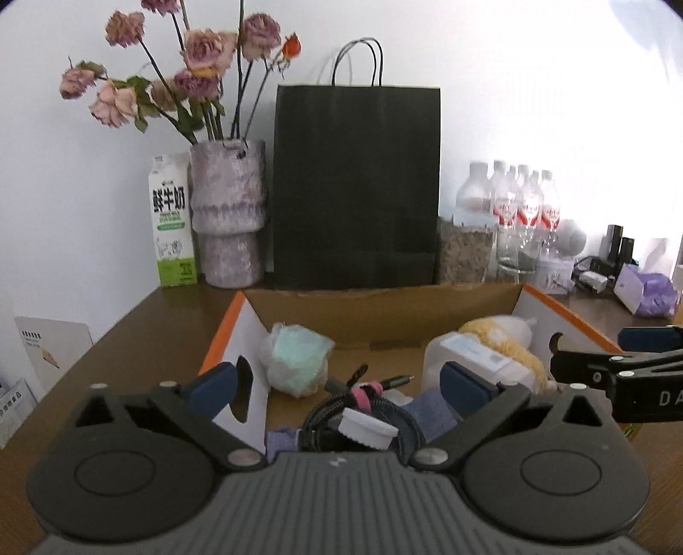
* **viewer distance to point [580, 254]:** 23.7 in
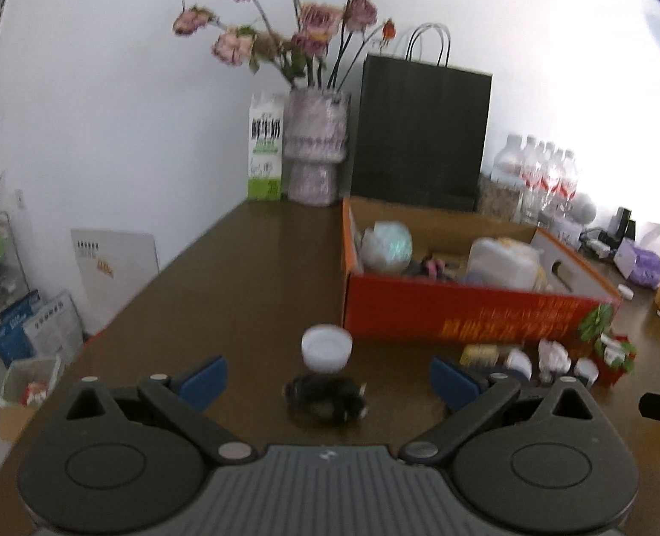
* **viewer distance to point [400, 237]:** 14.9 in
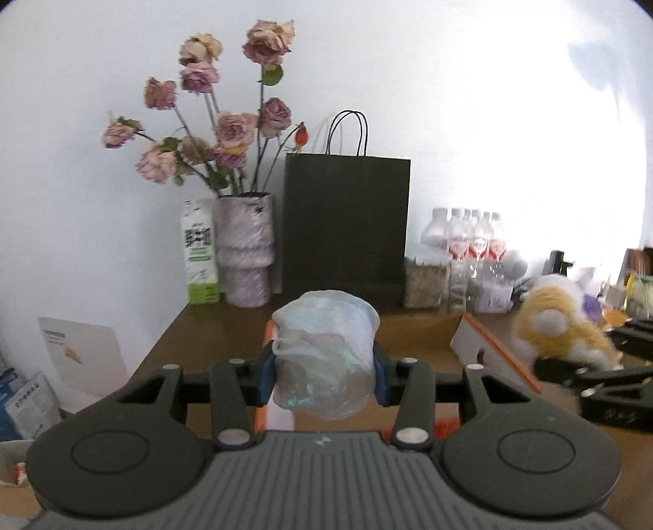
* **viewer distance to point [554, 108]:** 23.7 in
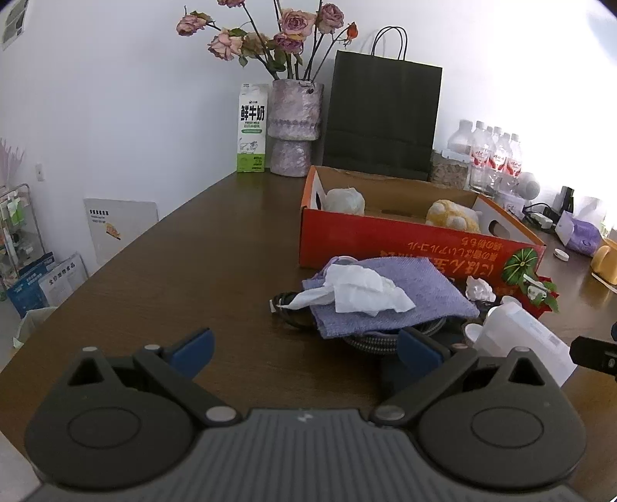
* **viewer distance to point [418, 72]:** 20.4 in
